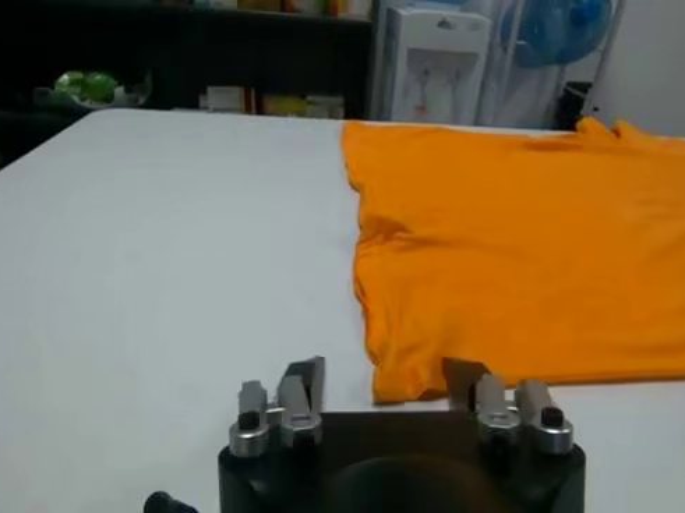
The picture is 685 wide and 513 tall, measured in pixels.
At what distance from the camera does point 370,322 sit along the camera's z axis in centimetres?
26.1

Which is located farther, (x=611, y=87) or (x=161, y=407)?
(x=611, y=87)

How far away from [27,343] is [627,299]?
358 millimetres

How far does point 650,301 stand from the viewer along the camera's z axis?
29.5 cm

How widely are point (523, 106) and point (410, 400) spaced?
6.469ft

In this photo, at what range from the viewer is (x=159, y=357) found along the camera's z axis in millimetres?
241

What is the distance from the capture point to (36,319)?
0.261m

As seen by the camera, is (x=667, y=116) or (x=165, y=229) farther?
(x=667, y=116)

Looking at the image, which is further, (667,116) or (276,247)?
(667,116)

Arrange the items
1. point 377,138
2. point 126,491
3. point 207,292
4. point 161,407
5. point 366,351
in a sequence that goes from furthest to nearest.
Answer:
1. point 377,138
2. point 207,292
3. point 366,351
4. point 161,407
5. point 126,491

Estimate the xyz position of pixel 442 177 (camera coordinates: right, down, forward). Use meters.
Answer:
(0.100, -0.078, 0.452)

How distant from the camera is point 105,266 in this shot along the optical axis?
305mm

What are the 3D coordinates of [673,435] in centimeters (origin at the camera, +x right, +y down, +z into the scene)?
(15.8, 8.5, 20.9)

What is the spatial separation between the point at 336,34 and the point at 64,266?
5.480ft

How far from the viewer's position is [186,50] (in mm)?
1756

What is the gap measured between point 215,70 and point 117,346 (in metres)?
1.765

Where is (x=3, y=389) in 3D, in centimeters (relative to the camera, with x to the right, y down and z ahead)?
(-15.9, 6.3, 22.0)

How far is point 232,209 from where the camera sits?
15.05 inches

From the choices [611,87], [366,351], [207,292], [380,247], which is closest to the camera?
[366,351]

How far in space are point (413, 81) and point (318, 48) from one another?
0.478 m

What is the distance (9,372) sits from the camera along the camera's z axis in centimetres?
22.9

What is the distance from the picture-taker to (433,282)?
0.984 feet

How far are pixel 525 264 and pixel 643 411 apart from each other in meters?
0.129
